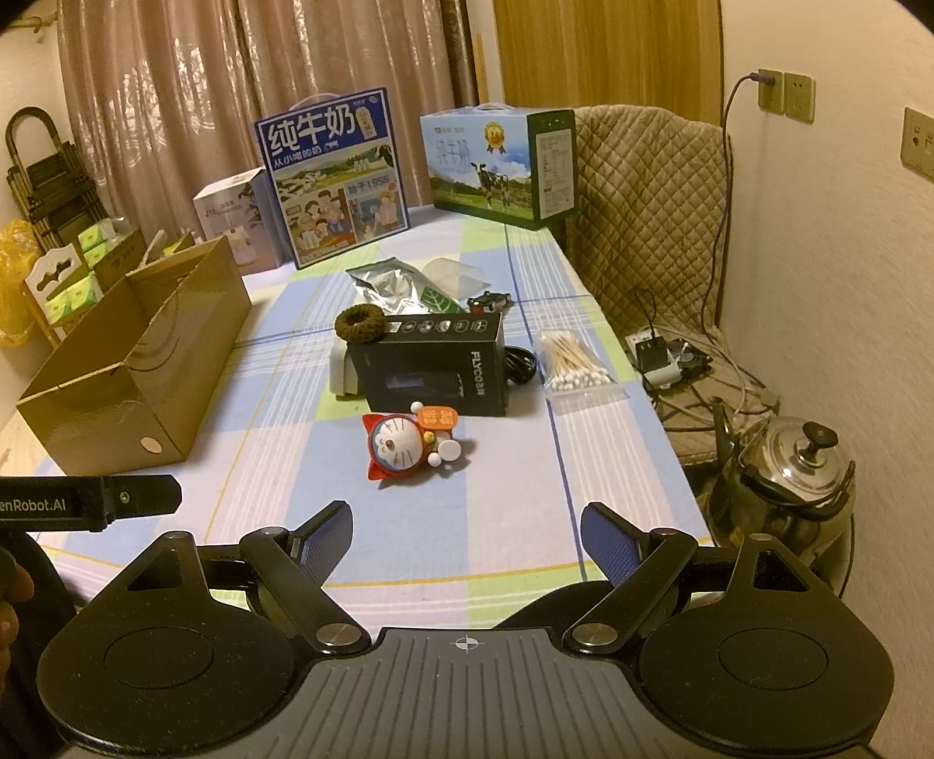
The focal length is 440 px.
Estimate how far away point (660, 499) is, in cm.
29.4
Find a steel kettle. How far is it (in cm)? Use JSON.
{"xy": [786, 483], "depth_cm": 45.7}
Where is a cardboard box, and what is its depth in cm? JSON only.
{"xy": [121, 396], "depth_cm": 32.1}
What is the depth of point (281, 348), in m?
0.524
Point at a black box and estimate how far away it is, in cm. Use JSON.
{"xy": [436, 359], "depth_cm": 35.1}
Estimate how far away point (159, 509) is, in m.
0.160
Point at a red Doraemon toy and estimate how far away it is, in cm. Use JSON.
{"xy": [403, 444], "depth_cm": 31.9}
